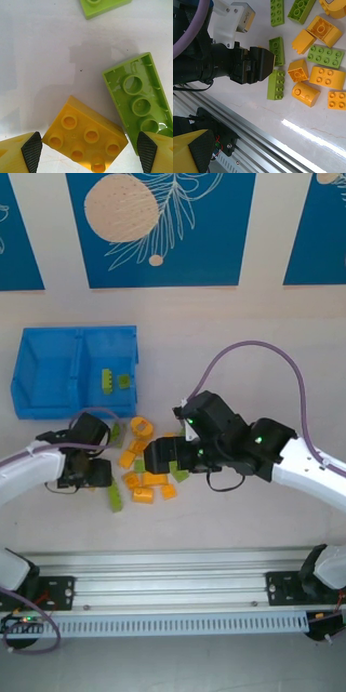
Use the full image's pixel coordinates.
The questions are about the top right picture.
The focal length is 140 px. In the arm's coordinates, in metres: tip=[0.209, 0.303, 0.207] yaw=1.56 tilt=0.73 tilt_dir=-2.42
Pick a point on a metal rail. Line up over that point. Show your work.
Metal rail: at (272, 144)
Spot straight below the gripper: (333, 109)
Error right in the image ~ -0.140 m
Error up in the image ~ -0.092 m
Image right, in the arm's axes = (cos(yaw), sin(yaw)) = (cos(1.56), sin(1.56)) = (0.011, 1.000)
Image up, in the arm's axes = (-sin(yaw), cos(yaw)) = (-1.000, 0.011)
Move = error right * image right + error up * image up = -0.140 * (0.011, 1.000) + (-0.092) * (-1.000, 0.011) = (0.090, -0.141) m
Goal = tip + move = (0.209, 0.303) + (0.090, -0.141) = (0.299, 0.162) m
Distance to move = sqrt(0.090**2 + (-0.141)**2) = 0.167 m
Lined up before moving (within 0.02 m)? 0.167 >= 0.02, so no
